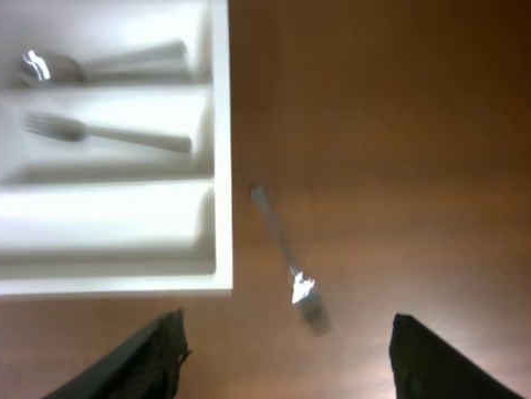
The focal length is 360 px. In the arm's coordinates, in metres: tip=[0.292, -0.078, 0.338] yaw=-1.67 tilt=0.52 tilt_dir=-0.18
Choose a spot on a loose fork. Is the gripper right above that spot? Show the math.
Loose fork: at (289, 261)
Spot straight below the gripper: (272, 251)
Gap right in the image: about 0.021 m
Gap up in the image: about -0.012 m
Image right, in the arm's axes = (cos(yaw), sin(yaw)) = (cos(-1.67), sin(-1.67)) = (-0.099, -0.995)
Image up, in the arm's axes = (-sin(yaw), cos(yaw)) = (0.995, -0.099)
Move = gap right * image right + gap up * image up = 0.021 * (-0.099, -0.995) + (-0.012) * (0.995, -0.099) = (-0.014, -0.020) m
Target = tip + move = (0.292, -0.078) + (-0.014, -0.020) = (0.278, -0.098) m
Length of the move = sqrt((-0.014)^2 + (-0.020)^2) = 0.024 m
Lined up (within 0.02 m)? 0.024 >= 0.02, so no
